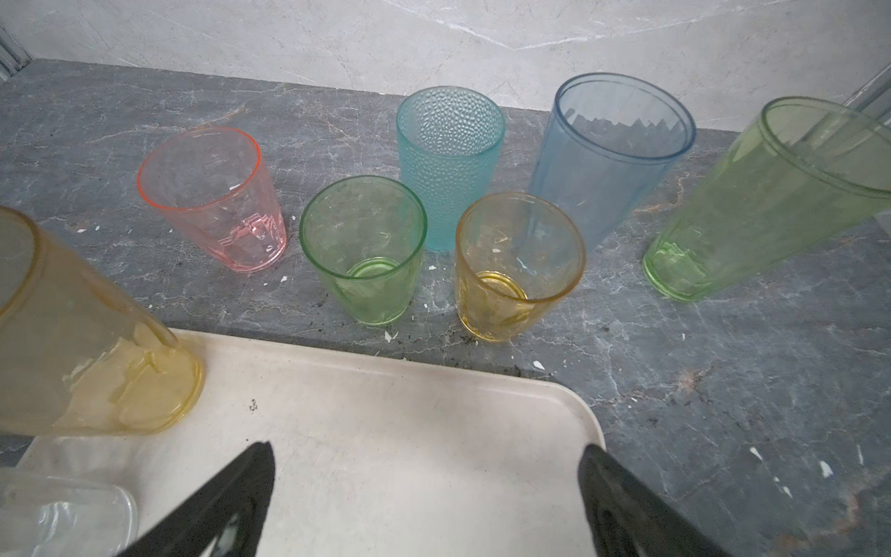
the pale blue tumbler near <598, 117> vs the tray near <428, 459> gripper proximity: tray
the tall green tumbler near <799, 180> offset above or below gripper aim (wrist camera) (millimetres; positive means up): +55
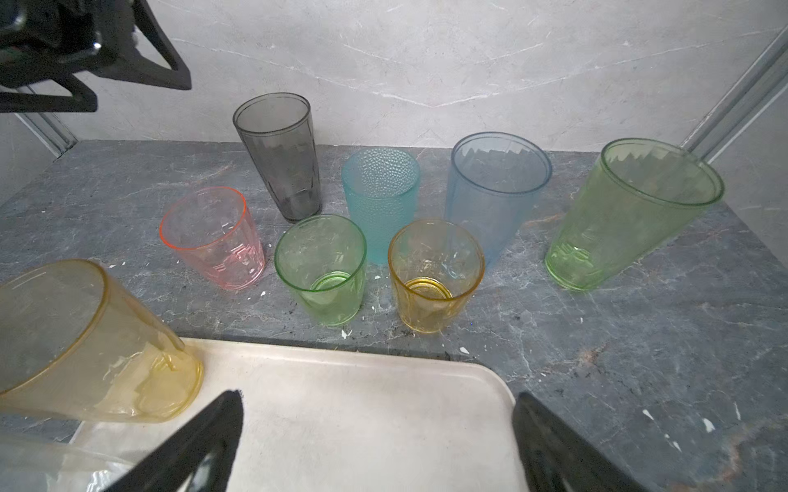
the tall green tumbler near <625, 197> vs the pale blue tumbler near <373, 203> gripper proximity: pale blue tumbler
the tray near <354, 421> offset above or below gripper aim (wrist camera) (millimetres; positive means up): -152
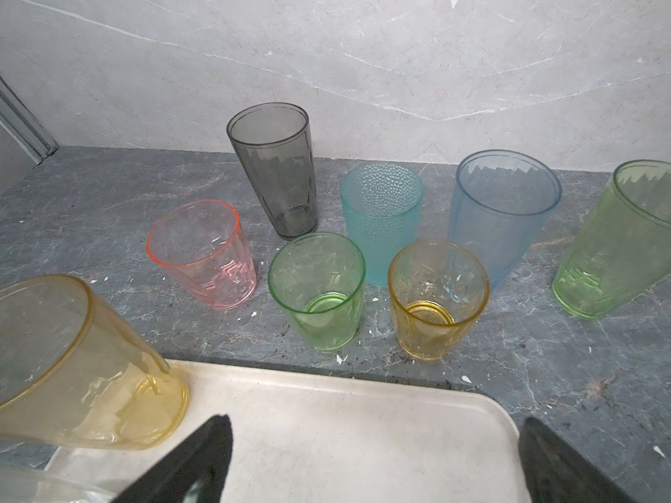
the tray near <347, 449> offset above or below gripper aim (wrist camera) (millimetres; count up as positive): -155
